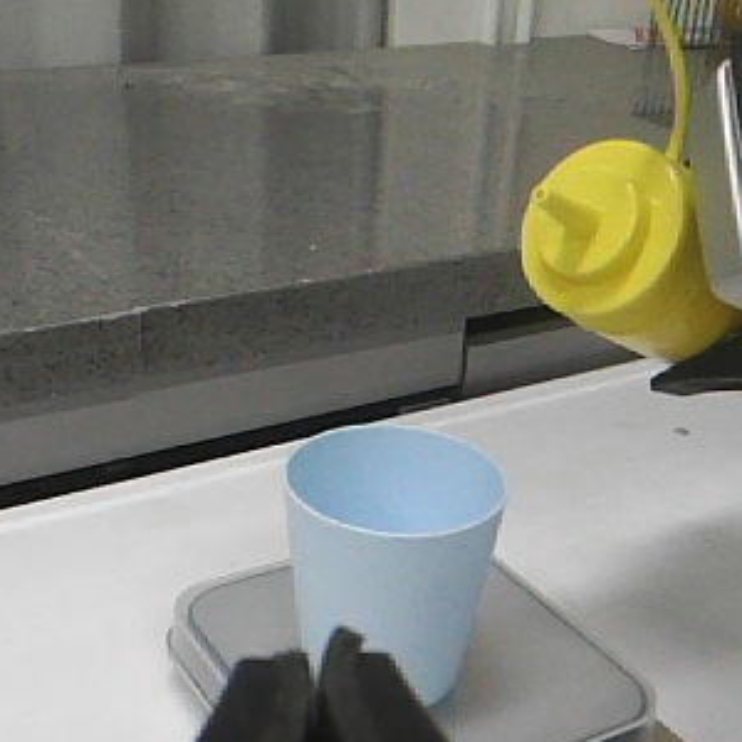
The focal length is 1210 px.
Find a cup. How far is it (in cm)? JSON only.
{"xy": [394, 508], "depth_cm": 44.9}
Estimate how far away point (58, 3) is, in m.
1.190
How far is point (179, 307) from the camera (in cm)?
60.6
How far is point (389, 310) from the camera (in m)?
0.683
